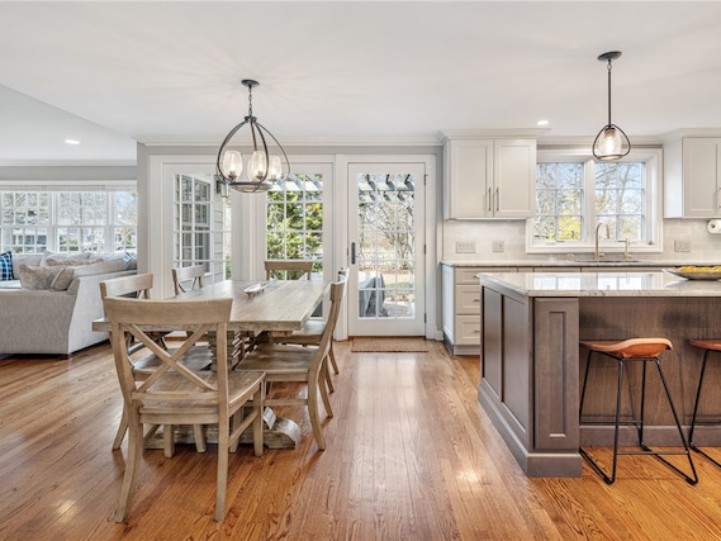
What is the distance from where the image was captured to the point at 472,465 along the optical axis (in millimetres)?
2140

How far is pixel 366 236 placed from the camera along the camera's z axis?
497 cm

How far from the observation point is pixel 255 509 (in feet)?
5.90

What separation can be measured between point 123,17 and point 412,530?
2.73 metres

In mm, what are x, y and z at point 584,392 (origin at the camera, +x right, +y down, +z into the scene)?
(1137, 616, 2276)

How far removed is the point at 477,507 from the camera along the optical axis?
180 cm

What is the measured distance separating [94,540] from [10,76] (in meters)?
3.11

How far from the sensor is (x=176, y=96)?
3.56 metres

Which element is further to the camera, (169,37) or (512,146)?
(512,146)

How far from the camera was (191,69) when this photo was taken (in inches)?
118

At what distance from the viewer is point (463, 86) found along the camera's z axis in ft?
10.8

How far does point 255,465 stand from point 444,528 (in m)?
0.95

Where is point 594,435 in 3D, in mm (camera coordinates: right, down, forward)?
(1204, 845, 2305)

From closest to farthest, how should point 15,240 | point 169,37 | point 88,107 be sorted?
point 169,37 → point 88,107 → point 15,240

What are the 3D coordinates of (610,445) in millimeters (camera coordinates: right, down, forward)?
(1279, 895, 2298)

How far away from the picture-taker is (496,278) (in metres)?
2.59

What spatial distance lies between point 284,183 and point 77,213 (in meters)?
4.14

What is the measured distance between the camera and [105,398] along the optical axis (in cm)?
314

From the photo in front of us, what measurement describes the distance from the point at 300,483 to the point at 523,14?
2473mm

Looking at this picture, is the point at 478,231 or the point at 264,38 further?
the point at 478,231

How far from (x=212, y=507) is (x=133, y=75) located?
110 inches

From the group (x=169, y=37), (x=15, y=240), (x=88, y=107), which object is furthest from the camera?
(x=15, y=240)

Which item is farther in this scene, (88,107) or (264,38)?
(88,107)
